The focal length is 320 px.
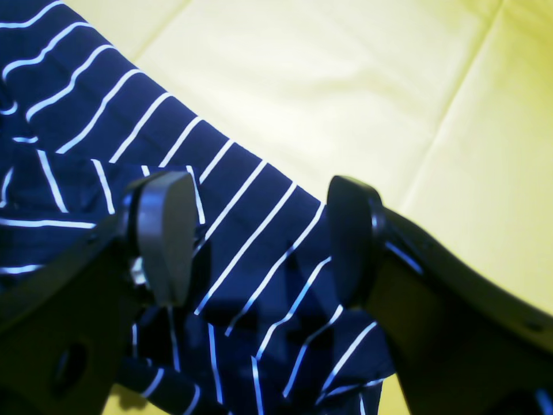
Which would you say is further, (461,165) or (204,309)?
(461,165)

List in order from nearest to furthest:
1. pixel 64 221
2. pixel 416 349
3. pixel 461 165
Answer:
pixel 416 349
pixel 64 221
pixel 461 165

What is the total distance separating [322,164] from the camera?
0.859 feet

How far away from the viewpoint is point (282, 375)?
0.187 metres

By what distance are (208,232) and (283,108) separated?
128mm

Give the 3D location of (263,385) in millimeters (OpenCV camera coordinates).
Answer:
(-8, 103, 182)

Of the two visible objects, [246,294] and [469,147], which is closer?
[246,294]

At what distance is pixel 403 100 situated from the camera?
0.301 meters

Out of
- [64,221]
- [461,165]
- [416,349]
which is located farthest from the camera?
[461,165]

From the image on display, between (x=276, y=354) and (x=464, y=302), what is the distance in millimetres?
149

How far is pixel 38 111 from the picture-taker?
0.163 metres

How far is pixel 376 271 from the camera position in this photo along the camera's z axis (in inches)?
3.47

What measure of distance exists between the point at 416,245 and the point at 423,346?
0.023 meters

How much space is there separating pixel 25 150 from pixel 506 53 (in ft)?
1.521

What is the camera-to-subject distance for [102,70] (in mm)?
172

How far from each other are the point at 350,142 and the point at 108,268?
0.770ft

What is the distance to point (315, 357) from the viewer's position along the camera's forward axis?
190 millimetres

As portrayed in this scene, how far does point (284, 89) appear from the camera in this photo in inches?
10.21

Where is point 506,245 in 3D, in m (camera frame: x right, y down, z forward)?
(0.227, 0.038, 0.327)

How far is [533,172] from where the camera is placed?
0.353m

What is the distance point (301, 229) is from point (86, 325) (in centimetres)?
13.7

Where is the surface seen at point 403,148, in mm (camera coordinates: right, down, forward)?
(115, -54, 295)
